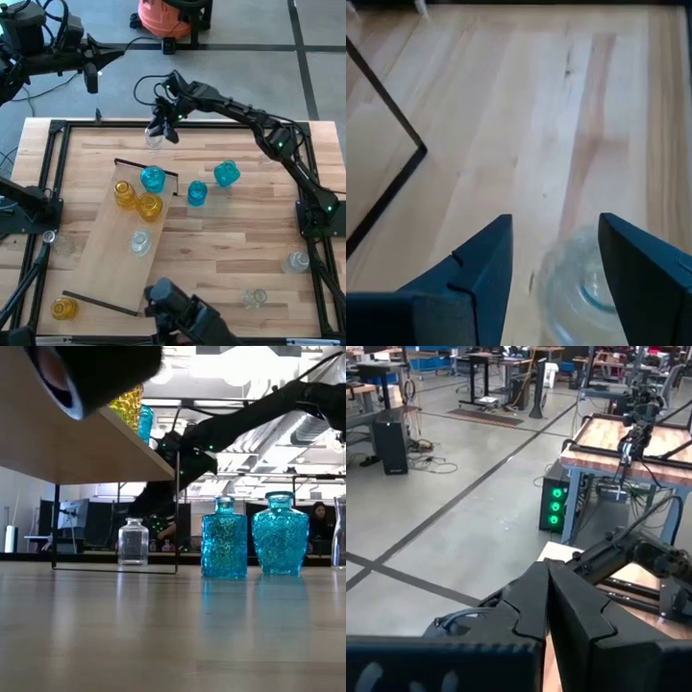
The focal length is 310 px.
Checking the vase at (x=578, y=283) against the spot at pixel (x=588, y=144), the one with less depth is the vase at (x=578, y=283).
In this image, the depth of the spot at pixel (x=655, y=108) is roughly 262 millimetres.
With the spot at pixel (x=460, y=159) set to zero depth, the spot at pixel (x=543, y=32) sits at 76 millimetres.
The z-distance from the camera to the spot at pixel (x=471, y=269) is 66 millimetres.
